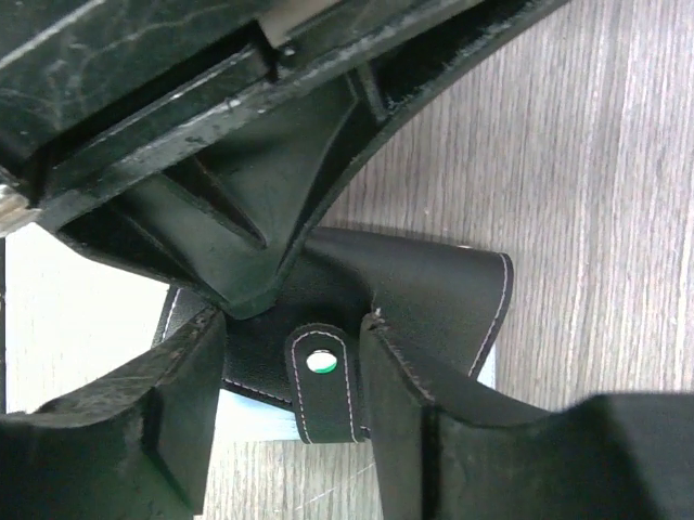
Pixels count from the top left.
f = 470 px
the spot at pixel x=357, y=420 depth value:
15.6 cm
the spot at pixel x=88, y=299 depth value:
17.9 cm
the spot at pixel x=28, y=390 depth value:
18.2 cm
